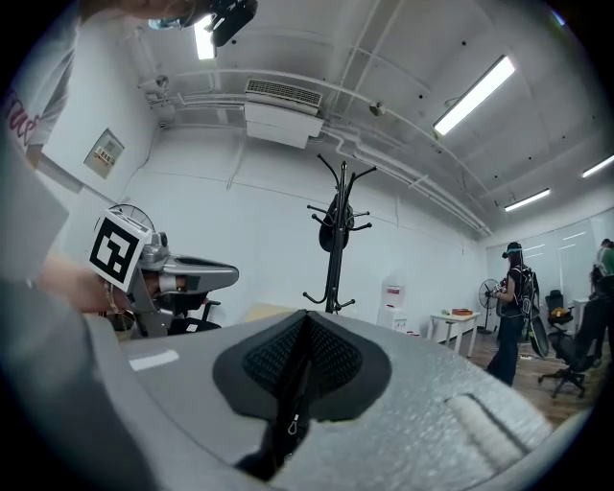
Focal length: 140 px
[INFO] point (271, 187) camera depth: 1.77 m
[INFO] point (326, 226) vs point (387, 123) nearer: point (326, 226)
[INFO] nearer of point (230, 175) and point (299, 155): point (230, 175)
[INFO] point (266, 179) z-depth: 1.78 m
[INFO] range to point (315, 243): 1.74 m
[INFO] spatial distance point (230, 175) to point (315, 243): 1.41 m
